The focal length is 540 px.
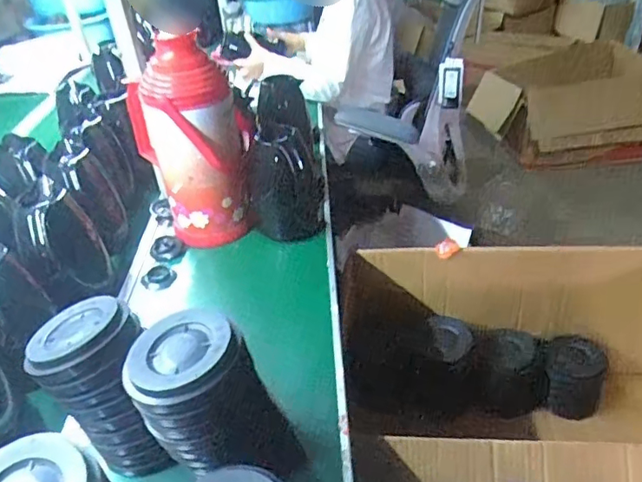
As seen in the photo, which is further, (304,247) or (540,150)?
(540,150)

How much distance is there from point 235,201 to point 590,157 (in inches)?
87.87

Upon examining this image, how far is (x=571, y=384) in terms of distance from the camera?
1061 mm

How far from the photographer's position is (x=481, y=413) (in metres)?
1.107

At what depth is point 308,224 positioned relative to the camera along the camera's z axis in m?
1.016

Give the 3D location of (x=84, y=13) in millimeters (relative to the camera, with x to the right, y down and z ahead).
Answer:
(-884, -852, 2006)

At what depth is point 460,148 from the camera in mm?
1812

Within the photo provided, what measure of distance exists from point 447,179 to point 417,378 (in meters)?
0.890

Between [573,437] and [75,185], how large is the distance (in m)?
1.098

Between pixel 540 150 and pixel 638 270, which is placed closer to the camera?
pixel 638 270

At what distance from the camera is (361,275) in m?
1.070

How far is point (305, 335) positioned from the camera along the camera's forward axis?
42.39 inches

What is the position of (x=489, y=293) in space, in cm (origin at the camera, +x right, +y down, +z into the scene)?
(33.8, 10.5, 107.4)

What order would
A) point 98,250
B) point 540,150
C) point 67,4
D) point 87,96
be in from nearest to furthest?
point 98,250, point 87,96, point 67,4, point 540,150

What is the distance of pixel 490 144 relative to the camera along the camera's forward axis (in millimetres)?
2159

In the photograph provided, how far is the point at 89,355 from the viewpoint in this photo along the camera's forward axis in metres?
0.589

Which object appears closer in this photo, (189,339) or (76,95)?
(189,339)

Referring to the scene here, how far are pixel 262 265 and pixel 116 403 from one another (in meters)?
0.488

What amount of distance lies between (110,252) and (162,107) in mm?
274

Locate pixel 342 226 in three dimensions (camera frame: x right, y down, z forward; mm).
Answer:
(69, -47, 1750)

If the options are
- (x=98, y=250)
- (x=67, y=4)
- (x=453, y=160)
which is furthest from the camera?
(x=67, y=4)

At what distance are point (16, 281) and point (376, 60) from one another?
1046 mm

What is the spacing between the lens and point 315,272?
3.492 ft
